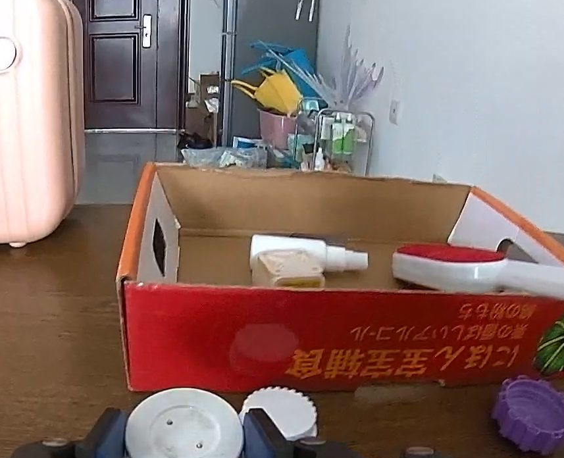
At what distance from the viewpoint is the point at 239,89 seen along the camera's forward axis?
276.2cm

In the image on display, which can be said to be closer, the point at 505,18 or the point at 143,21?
the point at 505,18

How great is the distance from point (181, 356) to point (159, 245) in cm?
11.6

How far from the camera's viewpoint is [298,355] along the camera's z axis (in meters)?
0.253

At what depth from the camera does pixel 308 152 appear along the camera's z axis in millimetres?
2127

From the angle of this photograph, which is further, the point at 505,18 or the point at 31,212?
the point at 505,18

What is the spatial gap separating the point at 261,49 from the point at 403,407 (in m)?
2.702

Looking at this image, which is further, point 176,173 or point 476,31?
point 476,31

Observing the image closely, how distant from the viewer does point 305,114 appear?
2.160 meters

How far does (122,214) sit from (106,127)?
4337 millimetres

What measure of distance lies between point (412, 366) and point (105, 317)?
0.202 m

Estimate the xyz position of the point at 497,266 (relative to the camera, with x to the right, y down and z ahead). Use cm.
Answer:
(14.4, 2.0, 30.5)

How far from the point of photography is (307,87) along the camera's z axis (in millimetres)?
2426

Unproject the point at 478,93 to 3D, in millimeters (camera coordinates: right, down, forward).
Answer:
(566, -392, 1292)

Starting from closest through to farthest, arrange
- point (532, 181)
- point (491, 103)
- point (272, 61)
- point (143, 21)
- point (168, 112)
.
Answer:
point (532, 181) < point (491, 103) < point (272, 61) < point (143, 21) < point (168, 112)

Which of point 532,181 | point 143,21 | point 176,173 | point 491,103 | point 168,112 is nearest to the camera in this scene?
point 176,173

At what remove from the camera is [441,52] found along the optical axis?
1470 mm

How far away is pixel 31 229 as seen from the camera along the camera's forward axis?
38.0 cm

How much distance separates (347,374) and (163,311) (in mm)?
109

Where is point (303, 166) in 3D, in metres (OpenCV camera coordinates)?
(0.098, -0.280, 2.193)

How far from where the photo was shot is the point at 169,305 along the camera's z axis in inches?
8.93

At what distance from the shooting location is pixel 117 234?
1.443 ft

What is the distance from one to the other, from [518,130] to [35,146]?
1.113 m
